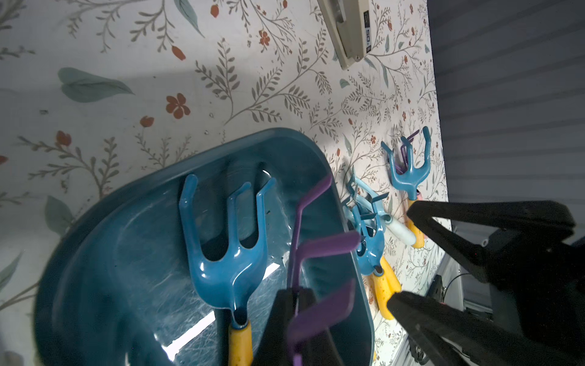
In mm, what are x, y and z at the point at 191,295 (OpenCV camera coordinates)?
(-76, 80, 156)

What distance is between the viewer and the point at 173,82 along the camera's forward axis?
148 mm

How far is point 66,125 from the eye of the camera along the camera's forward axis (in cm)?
11.5

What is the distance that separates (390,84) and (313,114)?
210 millimetres

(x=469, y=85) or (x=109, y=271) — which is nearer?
(x=109, y=271)

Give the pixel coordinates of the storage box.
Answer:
(104,253)

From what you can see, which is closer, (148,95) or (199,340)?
(148,95)

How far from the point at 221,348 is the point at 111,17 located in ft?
0.77

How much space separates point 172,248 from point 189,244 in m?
0.01

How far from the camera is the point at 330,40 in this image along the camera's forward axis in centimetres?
25.6

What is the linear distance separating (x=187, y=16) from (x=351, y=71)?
0.686 feet

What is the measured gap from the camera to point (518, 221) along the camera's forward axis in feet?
0.45

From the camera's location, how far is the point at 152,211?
0.14 metres

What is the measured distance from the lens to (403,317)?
0.396 feet

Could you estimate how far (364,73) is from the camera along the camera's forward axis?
0.31 metres

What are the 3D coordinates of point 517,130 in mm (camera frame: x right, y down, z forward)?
(525, -115, 476)

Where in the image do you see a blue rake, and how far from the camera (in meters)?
(228, 253), 0.165 meters

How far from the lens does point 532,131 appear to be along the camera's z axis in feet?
1.51
